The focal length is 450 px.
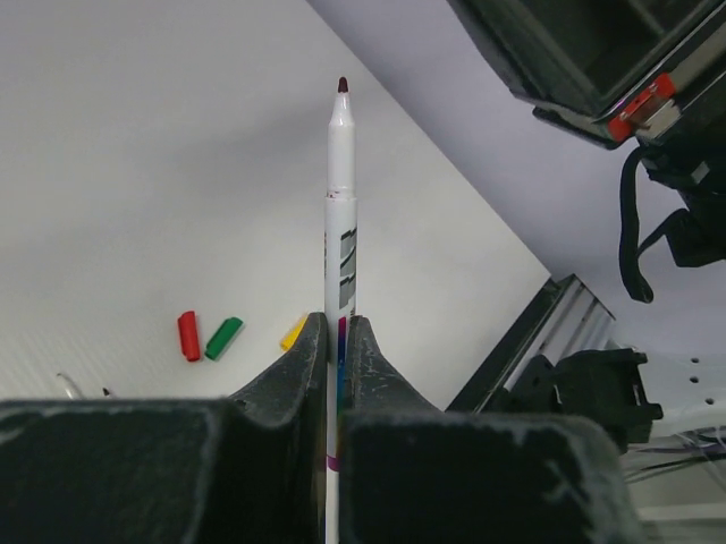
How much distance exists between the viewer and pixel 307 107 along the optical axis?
58.6 cm

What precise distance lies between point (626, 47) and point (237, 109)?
0.48 meters

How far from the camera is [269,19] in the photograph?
0.64 m

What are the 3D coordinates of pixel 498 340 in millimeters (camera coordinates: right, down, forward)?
(168, 81, 545)

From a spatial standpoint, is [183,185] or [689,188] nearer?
[689,188]

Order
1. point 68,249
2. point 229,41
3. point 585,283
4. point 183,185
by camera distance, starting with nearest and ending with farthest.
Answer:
point 68,249, point 183,185, point 229,41, point 585,283

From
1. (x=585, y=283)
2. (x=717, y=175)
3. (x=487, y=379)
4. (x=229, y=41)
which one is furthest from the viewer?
(x=585, y=283)

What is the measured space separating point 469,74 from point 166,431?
701mm

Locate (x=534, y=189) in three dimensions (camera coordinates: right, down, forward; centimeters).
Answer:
(25.8, -12.7, 66.0)

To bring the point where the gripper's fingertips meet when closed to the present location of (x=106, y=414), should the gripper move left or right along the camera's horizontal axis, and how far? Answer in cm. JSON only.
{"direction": "left", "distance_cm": 2.1}

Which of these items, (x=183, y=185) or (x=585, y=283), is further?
(x=585, y=283)

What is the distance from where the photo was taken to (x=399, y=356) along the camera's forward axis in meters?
0.46

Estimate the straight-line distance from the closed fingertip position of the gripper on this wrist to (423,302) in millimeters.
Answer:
373

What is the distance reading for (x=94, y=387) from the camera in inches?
12.67

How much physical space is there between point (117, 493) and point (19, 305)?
0.38 meters

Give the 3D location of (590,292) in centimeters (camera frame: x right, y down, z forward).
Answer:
(35.4, 2.8, 68.3)

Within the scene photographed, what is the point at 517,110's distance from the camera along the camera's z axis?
24.55 inches

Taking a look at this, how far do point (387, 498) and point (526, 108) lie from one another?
0.68 m

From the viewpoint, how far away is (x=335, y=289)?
13.6cm

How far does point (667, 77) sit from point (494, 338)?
1.472 ft

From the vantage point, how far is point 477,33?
0.14m

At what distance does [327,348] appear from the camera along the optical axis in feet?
0.37

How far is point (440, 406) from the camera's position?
0.46m

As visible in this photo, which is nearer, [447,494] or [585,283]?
[447,494]

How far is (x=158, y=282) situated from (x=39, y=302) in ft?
0.28

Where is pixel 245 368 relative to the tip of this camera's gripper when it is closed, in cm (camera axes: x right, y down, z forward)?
(-10.1, 6.2, 23.1)

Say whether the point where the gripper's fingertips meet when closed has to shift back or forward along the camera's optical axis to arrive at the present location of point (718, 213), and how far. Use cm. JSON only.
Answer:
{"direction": "forward", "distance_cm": 3.1}
